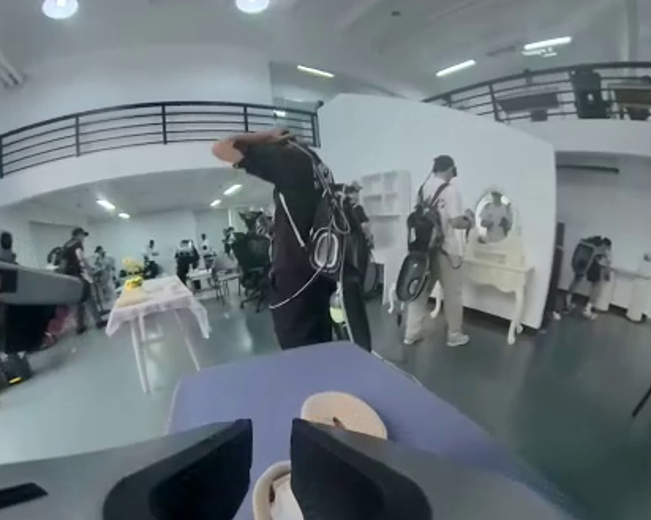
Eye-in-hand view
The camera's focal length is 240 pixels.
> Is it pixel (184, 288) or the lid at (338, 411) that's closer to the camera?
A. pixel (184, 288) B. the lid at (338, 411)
B.
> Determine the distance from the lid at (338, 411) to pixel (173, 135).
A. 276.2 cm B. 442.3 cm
B.
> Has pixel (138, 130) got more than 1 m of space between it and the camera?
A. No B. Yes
B.
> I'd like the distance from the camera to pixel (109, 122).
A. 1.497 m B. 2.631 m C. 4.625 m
B.
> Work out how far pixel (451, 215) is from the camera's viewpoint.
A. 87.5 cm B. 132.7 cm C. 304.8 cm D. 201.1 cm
D.
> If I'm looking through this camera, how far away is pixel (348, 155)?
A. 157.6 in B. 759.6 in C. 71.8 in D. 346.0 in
A.
